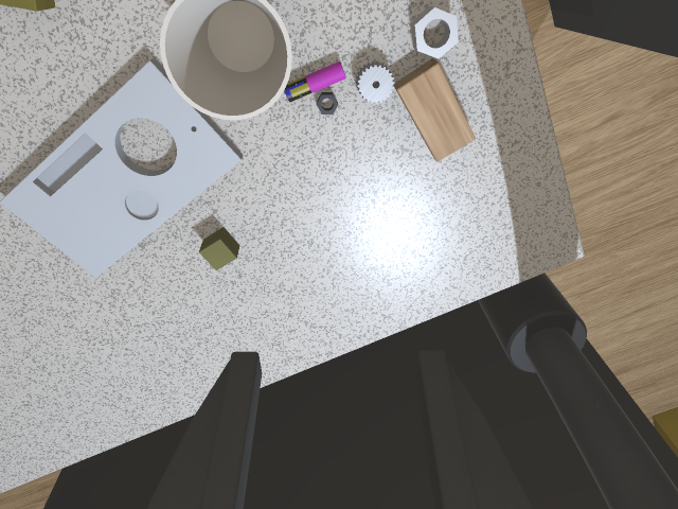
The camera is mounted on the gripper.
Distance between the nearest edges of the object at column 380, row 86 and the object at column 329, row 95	1.9 centimetres
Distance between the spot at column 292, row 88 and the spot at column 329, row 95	3.1 centimetres
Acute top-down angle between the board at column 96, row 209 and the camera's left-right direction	37 degrees
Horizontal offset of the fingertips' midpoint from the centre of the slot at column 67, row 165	21.9 centimetres
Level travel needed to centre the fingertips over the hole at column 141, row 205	19.0 centimetres
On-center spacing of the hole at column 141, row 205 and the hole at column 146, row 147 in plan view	5.4 centimetres
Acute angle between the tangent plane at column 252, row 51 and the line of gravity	90 degrees
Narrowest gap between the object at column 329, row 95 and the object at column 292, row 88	0.4 centimetres
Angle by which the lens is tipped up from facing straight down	31 degrees
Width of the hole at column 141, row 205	2.9 centimetres
